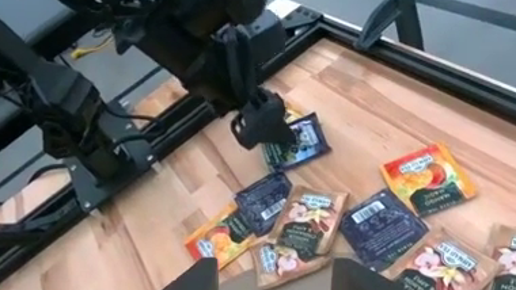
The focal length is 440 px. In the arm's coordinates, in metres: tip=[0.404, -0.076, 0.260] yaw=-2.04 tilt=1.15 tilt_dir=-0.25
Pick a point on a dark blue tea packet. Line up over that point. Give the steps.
Dark blue tea packet: pixel (382, 228)
Going straight down, the gripper lands: below the picture
Gap right in the picture ≈ 0.014 m
Gap up in the picture ≈ 0.196 m
Picture right, in the arm's axes = (cos(yaw), sin(yaw)) = (cos(-2.04), sin(-2.04)) = (-0.452, -0.892)
Picture up, in the arm's axes = (-sin(yaw), cos(yaw)) = (0.892, -0.452)
Move = gap right × picture right + gap up × picture up = 0.014 × (-0.452, -0.892) + 0.196 × (0.892, -0.452) = (0.169, -0.101) m
Goal = tip + move = (0.404, -0.076) + (0.169, -0.101) = (0.573, -0.177) m
Length of the move = √(0.169² + (-0.101)²) = 0.197 m
Lined up before the move (within 0.02 m)? 0.197 ≥ 0.02, so no
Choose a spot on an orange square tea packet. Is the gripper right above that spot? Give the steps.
Orange square tea packet: pixel (427, 179)
Going straight down, the gripper lands: below the picture
Gap right in the picture ≈ 0.066 m
Gap up in the picture ≈ 0.242 m
Picture right, in the arm's axes = (cos(yaw), sin(yaw)) = (cos(-2.04), sin(-2.04)) = (-0.452, -0.892)
Picture up, in the arm's axes = (-sin(yaw), cos(yaw)) = (0.892, -0.452)
Move = gap right × picture right + gap up × picture up = 0.066 × (-0.452, -0.892) + 0.242 × (0.892, -0.452) = (0.186, -0.168) m
Goal = tip + move = (0.404, -0.076) + (0.186, -0.168) = (0.590, -0.244) m
Length of the move = √(0.186² + (-0.168)²) = 0.251 m
Lined up (within 0.02 m)? 0.251 ≥ 0.02, so no
